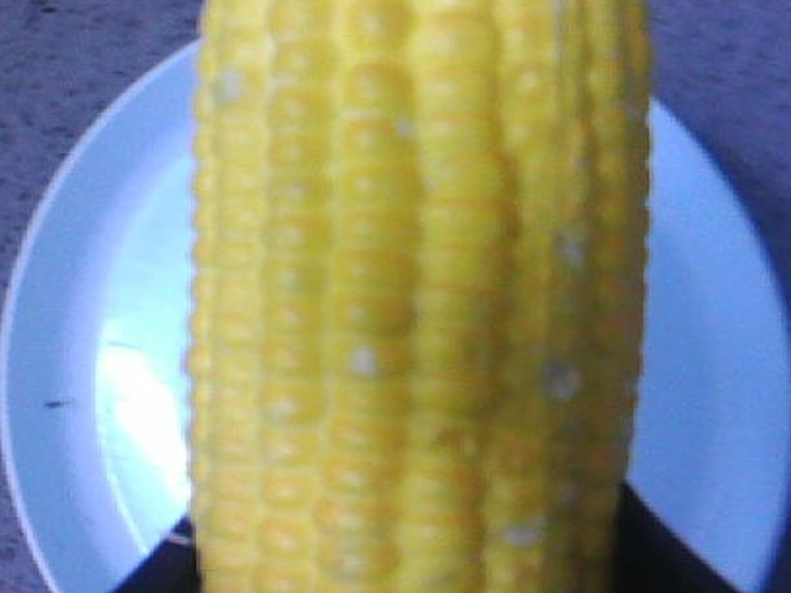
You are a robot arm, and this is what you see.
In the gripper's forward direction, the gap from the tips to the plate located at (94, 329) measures 128 mm.
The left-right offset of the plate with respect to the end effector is 81 mm to the left.
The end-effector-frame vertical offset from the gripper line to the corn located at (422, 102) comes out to 59 mm up.
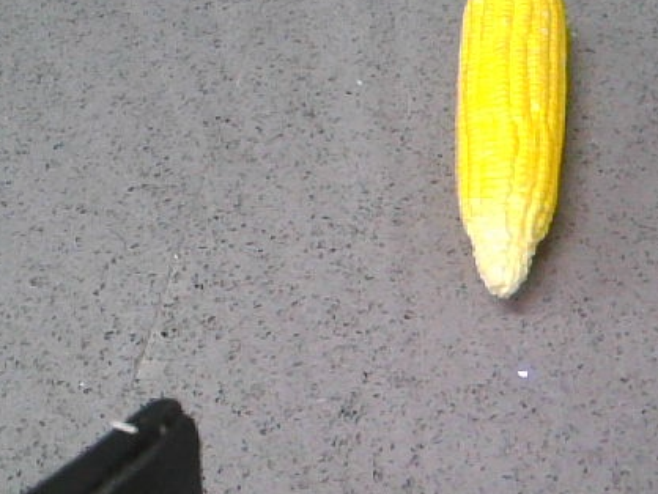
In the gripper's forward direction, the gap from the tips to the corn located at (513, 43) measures 258 mm.
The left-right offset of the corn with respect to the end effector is 29 mm to the right.
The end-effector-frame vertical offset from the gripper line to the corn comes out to 30 mm up.
